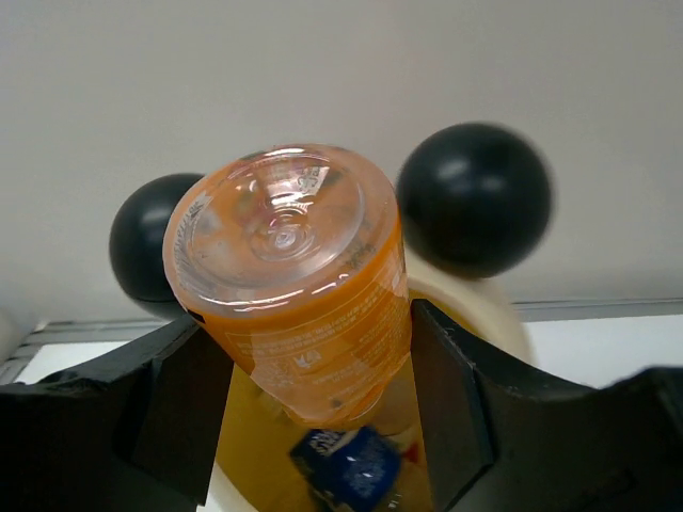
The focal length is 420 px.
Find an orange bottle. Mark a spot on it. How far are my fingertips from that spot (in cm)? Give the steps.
Where the fingertips would meet: at (324, 306), depth ~ 14.9 cm
Orange bottle: at (283, 245), depth ~ 10.6 cm
Ahead = object depth - fingertip depth = 10.6 - 14.9 = -4.3 cm
Right of the fingertips ~ -0.9 cm
Down from the fingertips ~ -2.0 cm
Total distance = sqrt(ahead**2 + right**2 + down**2) = sqrt((-4.3)**2 + (-0.9)**2 + (-2.0)**2) = 4.8 cm
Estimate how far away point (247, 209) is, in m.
0.116
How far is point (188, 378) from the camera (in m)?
0.100
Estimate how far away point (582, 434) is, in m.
0.048
